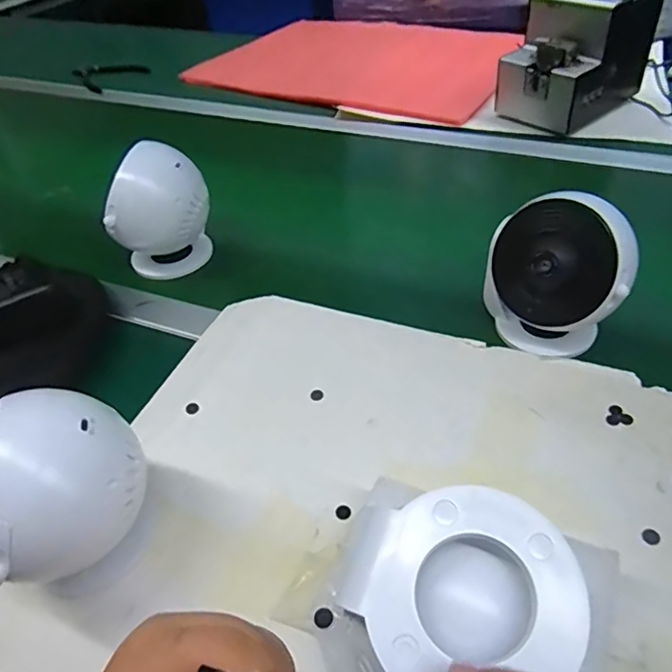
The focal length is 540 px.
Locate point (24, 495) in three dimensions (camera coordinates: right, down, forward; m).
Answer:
(-0.159, 0.082, 0.284)

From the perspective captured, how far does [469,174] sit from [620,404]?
0.922m

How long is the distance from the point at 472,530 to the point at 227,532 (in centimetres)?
20.8

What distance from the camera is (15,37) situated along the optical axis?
1.321 m

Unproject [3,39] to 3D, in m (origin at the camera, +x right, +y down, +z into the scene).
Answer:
(-0.766, -0.683, 1.329)

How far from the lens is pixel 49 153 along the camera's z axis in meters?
1.758

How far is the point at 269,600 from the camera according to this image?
1.081 ft

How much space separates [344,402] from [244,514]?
116mm

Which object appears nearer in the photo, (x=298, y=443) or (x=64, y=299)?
(x=298, y=443)

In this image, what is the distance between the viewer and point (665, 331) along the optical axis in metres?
1.226

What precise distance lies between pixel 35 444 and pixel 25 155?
69.02 inches

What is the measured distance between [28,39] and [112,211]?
109.0cm

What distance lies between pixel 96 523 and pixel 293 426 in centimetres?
16.2

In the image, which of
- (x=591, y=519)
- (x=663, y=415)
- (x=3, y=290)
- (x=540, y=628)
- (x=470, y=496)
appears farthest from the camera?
(x=3, y=290)

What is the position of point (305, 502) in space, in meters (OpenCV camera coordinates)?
(-0.022, 0.119, 0.385)

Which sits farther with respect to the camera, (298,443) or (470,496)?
(298,443)

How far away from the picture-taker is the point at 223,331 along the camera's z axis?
507 mm

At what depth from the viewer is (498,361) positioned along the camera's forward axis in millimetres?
449

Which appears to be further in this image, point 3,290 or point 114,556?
point 3,290

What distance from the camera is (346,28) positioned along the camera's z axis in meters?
1.143

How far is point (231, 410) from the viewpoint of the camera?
1.463 ft

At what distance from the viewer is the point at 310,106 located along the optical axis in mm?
865

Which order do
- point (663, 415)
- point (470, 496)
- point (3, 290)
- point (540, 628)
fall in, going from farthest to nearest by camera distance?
point (3, 290), point (663, 415), point (470, 496), point (540, 628)
